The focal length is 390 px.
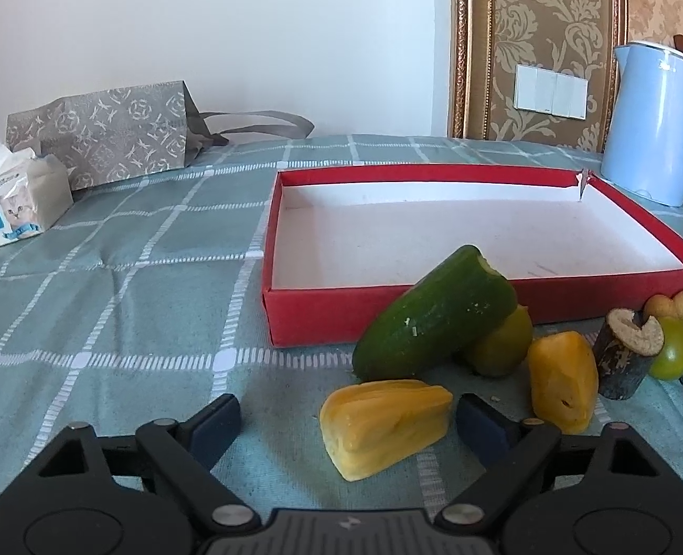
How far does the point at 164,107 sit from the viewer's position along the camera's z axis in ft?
1.405

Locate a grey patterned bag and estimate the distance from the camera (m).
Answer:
[100,132], 0.424 m

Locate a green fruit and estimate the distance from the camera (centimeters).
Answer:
(502, 341), 15.9 centimeters

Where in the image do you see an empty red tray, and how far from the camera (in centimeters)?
(458, 227), 30.1 centimeters

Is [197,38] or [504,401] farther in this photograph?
[197,38]

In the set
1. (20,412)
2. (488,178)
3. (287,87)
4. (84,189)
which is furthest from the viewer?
(287,87)

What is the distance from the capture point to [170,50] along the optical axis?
635 mm

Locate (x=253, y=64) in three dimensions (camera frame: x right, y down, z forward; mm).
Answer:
(-171, -417, 673)

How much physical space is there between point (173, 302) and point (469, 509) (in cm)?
21.5

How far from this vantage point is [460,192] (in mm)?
349

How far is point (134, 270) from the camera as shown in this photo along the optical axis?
264 mm

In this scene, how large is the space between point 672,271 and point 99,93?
61.6cm

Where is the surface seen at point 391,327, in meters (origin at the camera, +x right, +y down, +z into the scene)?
(0.020, 0.020, 0.155)

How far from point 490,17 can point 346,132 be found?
37.2cm

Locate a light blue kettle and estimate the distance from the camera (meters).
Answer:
(659, 121), 0.382 meters

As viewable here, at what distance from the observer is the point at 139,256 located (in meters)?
0.283

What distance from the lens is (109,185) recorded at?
0.460m

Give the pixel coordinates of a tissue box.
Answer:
(6, 209)

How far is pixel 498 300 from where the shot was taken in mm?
141

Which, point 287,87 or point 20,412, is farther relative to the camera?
point 287,87

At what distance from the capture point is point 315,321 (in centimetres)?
18.1

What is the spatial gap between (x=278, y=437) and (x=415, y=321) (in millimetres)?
73
